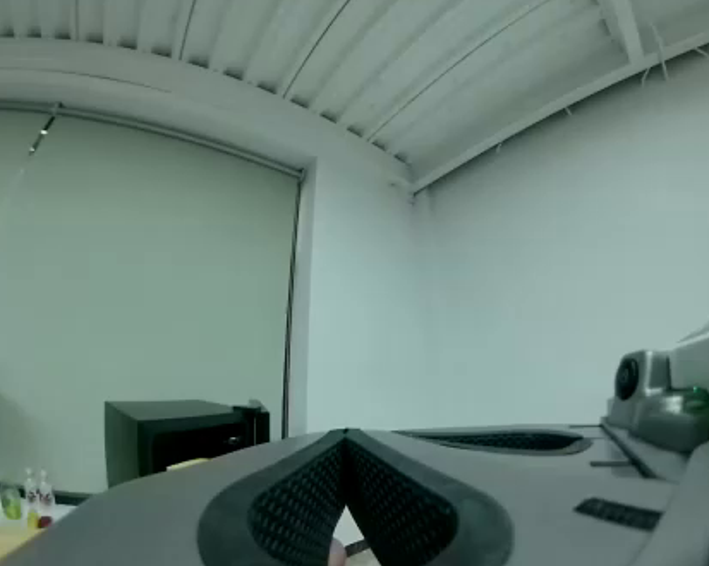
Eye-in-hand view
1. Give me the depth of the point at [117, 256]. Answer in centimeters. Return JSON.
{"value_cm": 102.1}
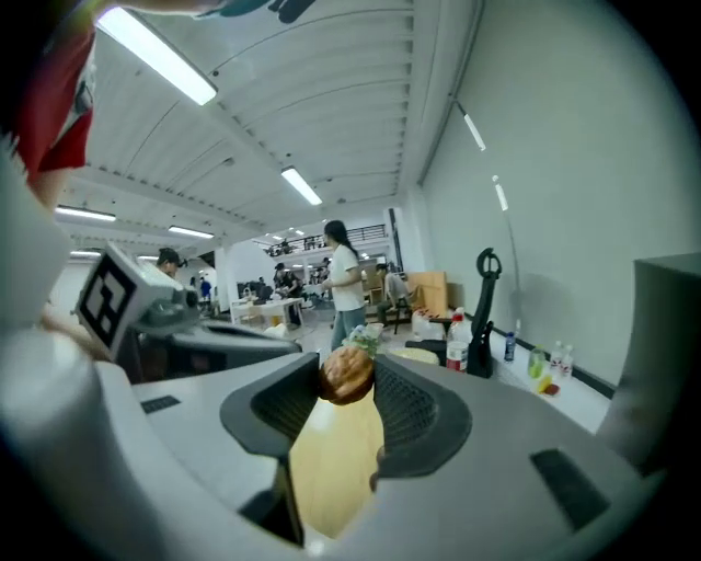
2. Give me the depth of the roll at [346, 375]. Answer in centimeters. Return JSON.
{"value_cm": 9.4}
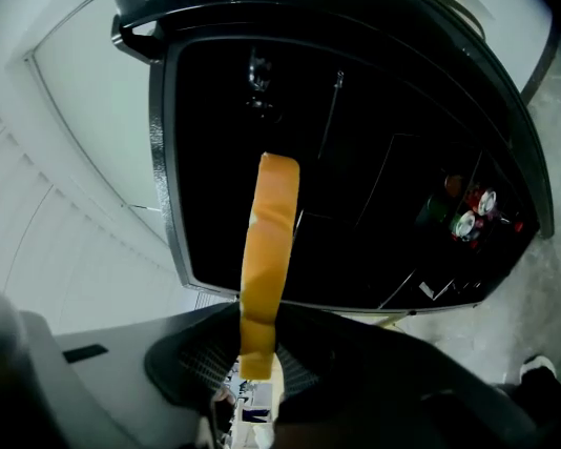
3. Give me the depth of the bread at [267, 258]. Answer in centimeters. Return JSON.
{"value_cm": 8.7}
